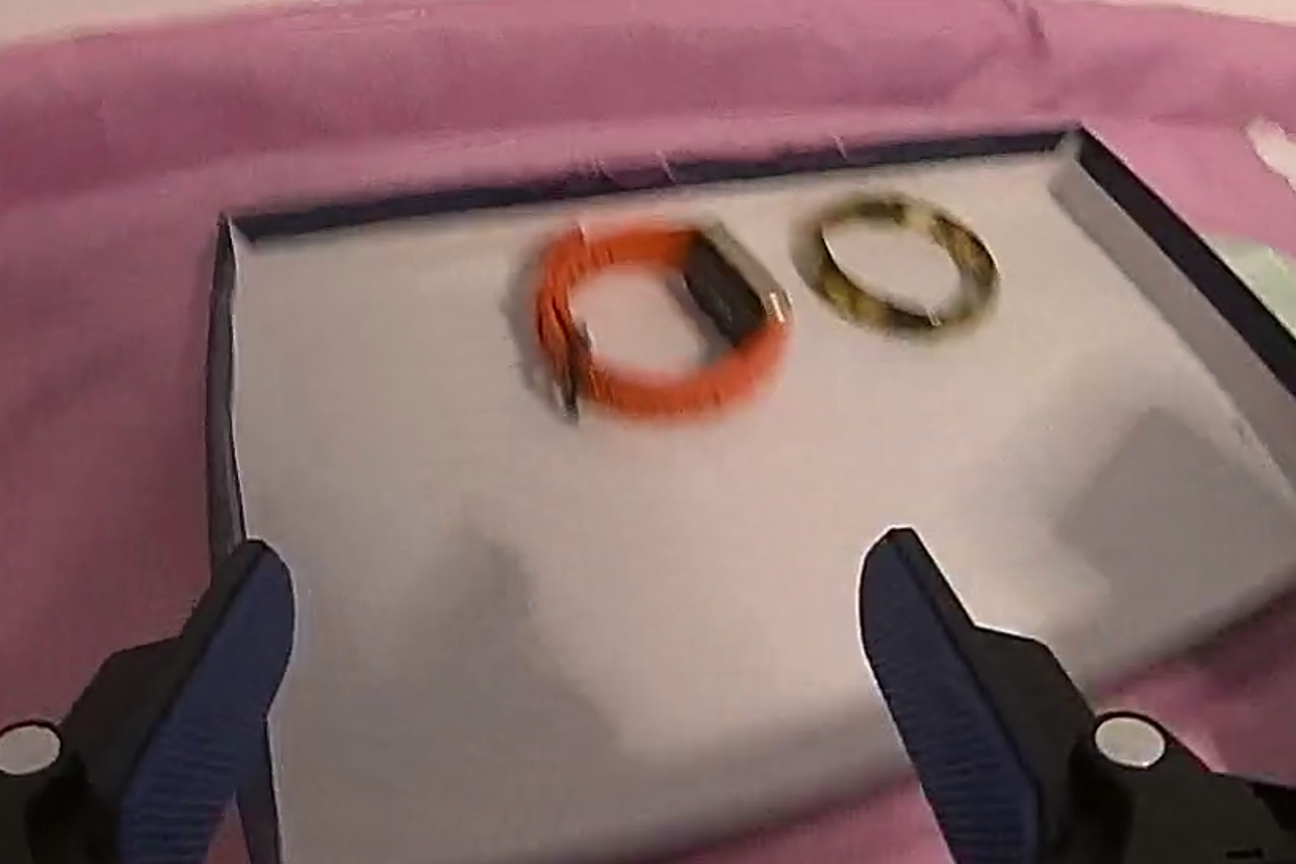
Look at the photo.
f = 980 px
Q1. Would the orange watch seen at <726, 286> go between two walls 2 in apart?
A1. nope

